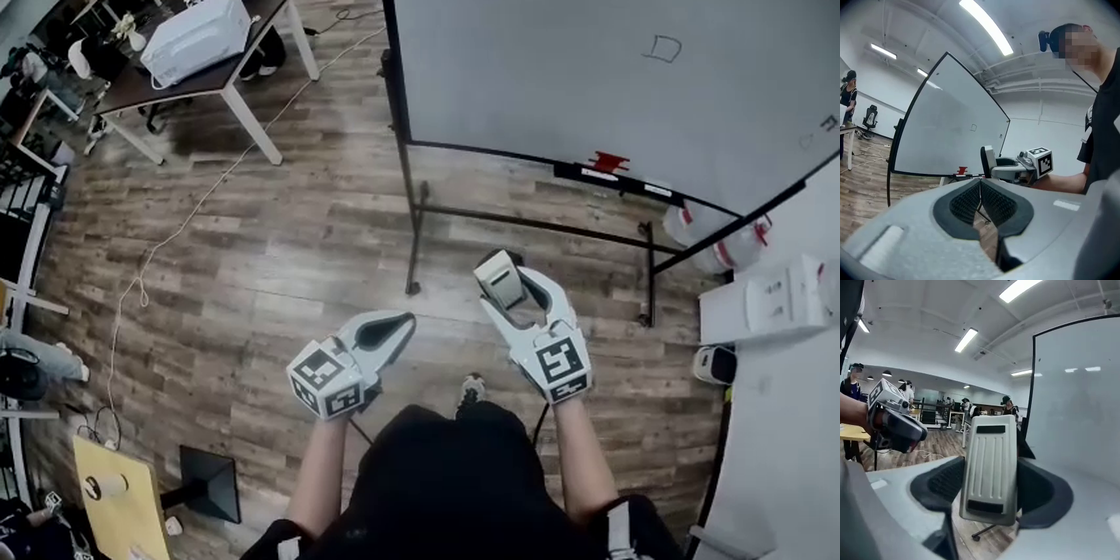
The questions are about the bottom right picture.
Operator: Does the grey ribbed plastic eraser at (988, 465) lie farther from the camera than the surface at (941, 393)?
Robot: No.
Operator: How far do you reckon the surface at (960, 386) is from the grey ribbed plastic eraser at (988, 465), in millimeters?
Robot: 5790 mm.
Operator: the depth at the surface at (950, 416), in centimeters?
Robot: 539.5 cm.
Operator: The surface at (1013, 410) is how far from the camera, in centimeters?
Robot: 308.5 cm.
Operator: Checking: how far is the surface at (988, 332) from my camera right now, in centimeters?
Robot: 264.9 cm.
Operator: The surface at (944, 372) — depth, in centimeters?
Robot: 419.5 cm.
